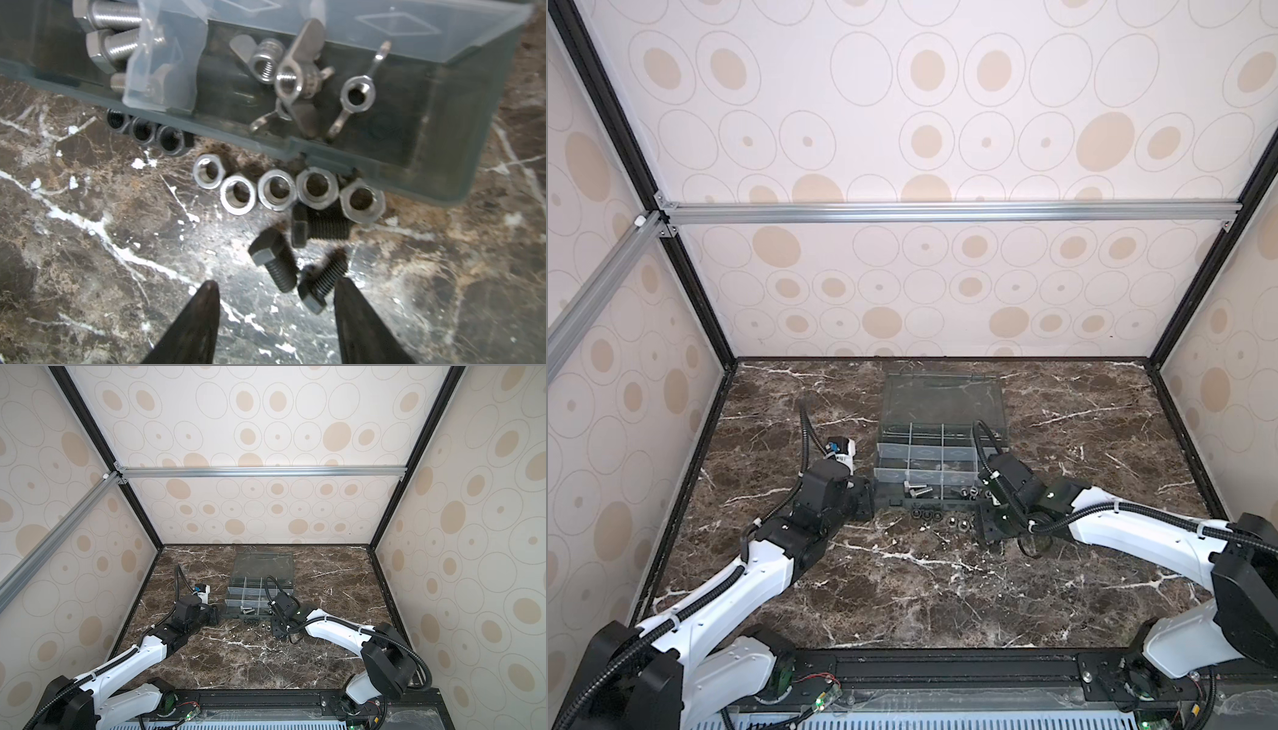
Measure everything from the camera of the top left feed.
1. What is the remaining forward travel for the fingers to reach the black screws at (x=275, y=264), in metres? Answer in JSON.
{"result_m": 0.038}
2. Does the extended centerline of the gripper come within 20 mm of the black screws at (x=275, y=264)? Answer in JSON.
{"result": false}
